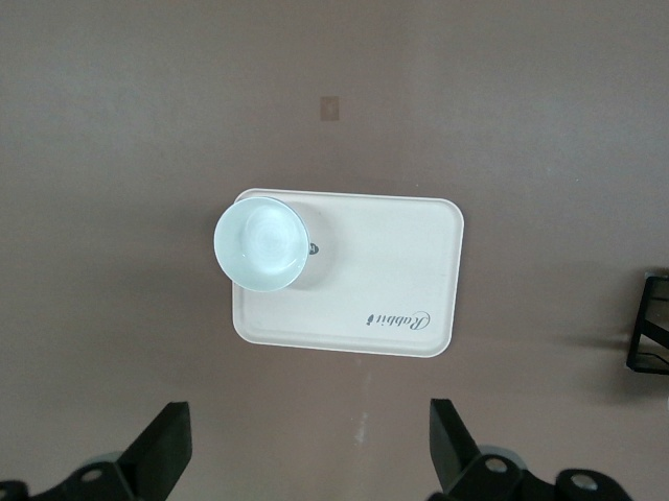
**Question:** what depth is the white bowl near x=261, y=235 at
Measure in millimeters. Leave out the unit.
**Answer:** 538

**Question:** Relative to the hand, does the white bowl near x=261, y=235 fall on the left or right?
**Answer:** left

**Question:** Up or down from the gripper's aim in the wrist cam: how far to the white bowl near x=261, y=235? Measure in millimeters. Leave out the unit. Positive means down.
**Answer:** -55

